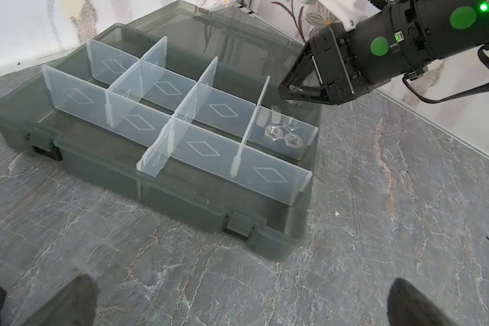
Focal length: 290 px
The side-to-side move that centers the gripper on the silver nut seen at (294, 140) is 6.5 centimeters to the right.
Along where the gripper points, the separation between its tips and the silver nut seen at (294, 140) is 23.4 centimeters.
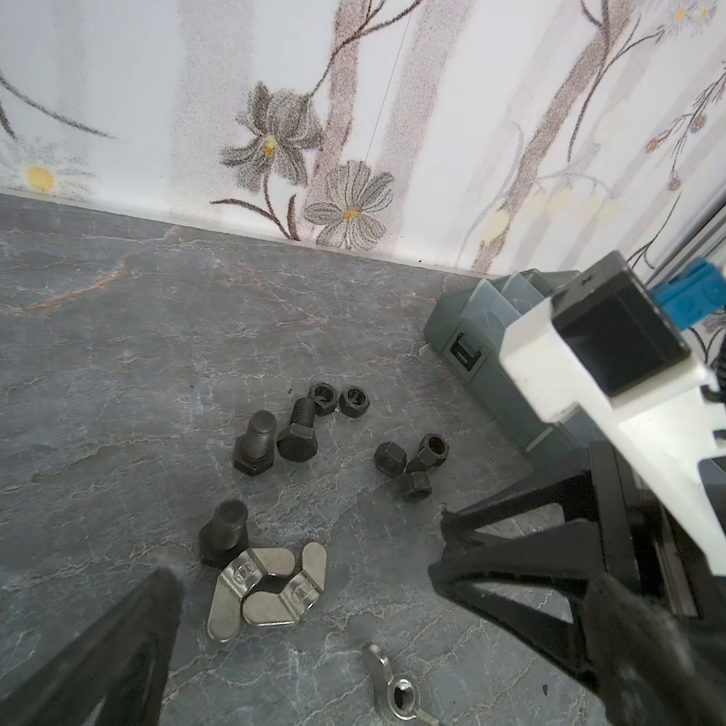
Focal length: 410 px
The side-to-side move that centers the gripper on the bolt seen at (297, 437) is 5.1 centimeters to the left.
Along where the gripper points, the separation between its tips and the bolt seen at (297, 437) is 14.8 centimeters.
